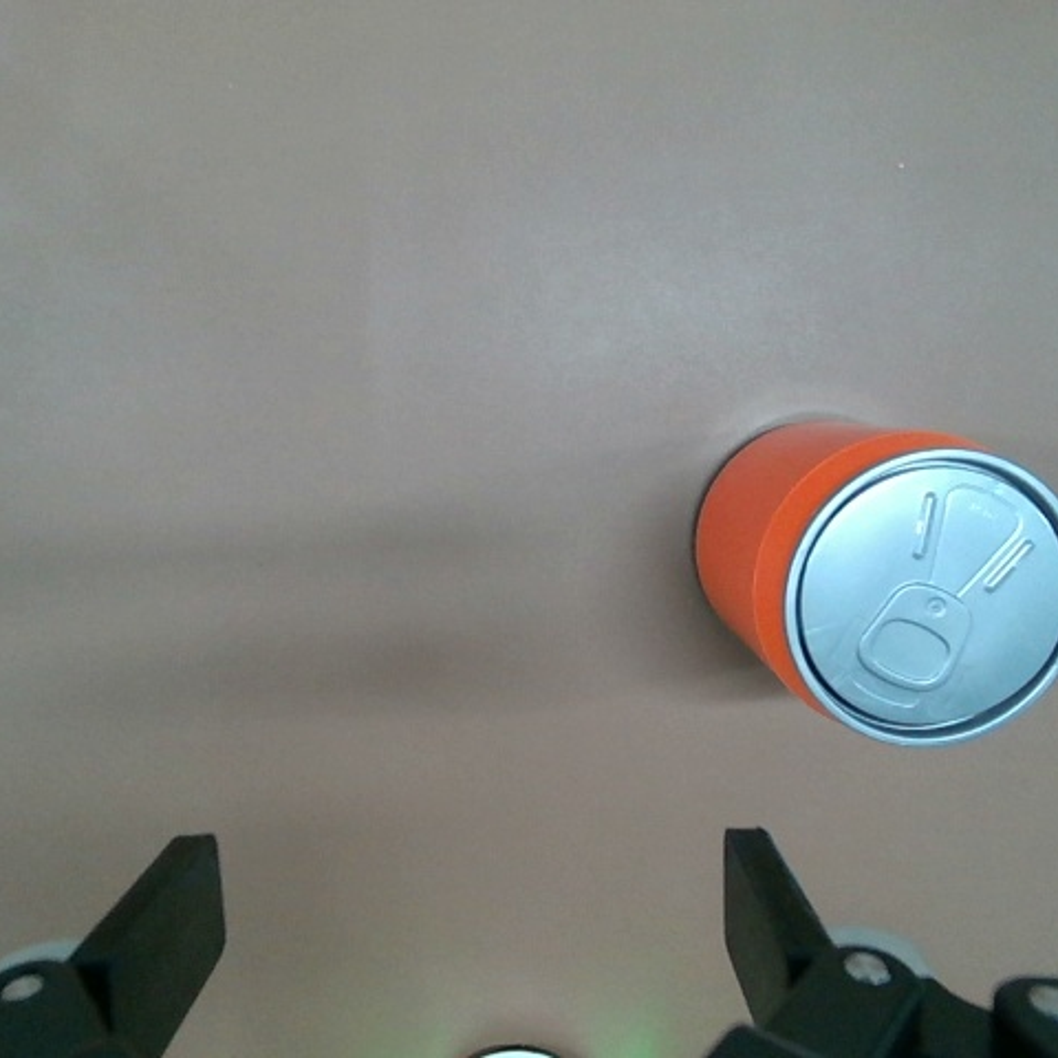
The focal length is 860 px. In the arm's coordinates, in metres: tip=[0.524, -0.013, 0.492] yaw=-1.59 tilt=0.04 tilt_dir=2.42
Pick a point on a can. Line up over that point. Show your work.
Can: pixel (900, 571)
Going straight down, the gripper lands at: (524, 517)
Error right in the image ≈ 0.206 m
Error up in the image ≈ -0.007 m
Image right, in the arm's axes = (cos(yaw), sin(yaw)) = (cos(-1.59), sin(-1.59)) = (-0.019, -1.000)
Image up, in the arm's axes = (-sin(yaw), cos(yaw)) = (1.000, -0.019)
Move = error right · image right + error up · image up = 0.206 · (-0.019, -1.000) + (-0.007) · (1.000, -0.019) = (-0.011, -0.206) m
Target = tip + move = (0.524, -0.013) + (-0.011, -0.206) = (0.513, -0.219) m
Length of the move = √((-0.011)² + (-0.206)²) = 0.206 m
Lined up before moving (within 0.02 m)? 0.206 ≥ 0.02, so no
